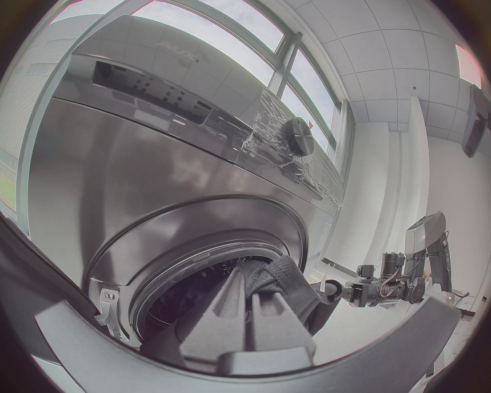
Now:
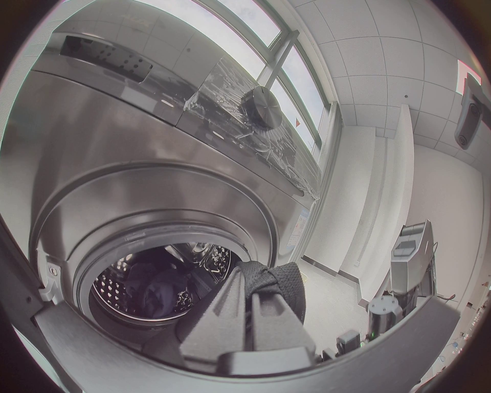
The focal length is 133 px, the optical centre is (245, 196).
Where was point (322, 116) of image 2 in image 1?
[334, 116]
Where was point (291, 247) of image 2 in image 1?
[318, 252]
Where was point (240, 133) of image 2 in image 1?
[283, 162]
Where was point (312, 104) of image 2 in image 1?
[323, 104]
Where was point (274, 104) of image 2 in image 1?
[308, 134]
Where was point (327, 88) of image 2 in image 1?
[336, 87]
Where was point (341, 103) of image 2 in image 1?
[352, 101]
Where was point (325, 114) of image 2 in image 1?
[337, 113]
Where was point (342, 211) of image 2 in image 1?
[361, 211]
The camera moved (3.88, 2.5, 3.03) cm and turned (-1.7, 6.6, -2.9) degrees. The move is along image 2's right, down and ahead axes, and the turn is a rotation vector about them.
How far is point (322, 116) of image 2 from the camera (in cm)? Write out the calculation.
In image 1: (334, 116)
Lens distortion: too large to triangulate
Estimated depth ≈ 186.6 cm
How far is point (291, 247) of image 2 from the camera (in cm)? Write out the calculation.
In image 1: (318, 252)
Lens distortion: too large to triangulate
Estimated depth ≈ 34.1 cm
